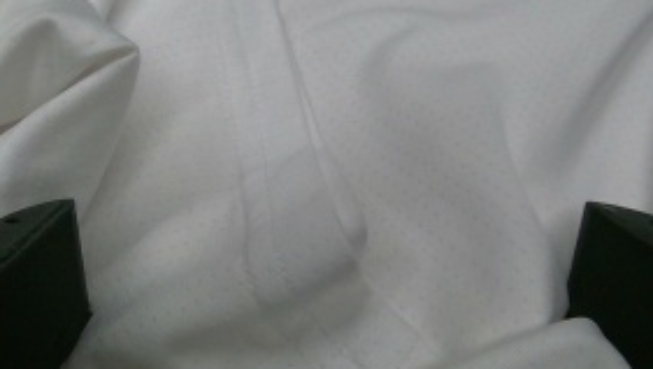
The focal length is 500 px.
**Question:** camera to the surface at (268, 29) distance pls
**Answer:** Approximately 12.4 cm.

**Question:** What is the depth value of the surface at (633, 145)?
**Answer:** 11.4 cm.

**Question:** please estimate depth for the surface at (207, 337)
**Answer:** Maybe 8.2 cm.

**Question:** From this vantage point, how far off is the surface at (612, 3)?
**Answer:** Depth: 14.7 cm.

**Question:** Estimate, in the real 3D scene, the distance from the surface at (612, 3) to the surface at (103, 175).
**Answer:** I get 14.1 cm.

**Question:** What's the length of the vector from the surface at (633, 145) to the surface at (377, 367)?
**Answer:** It comes to 7.5 cm.

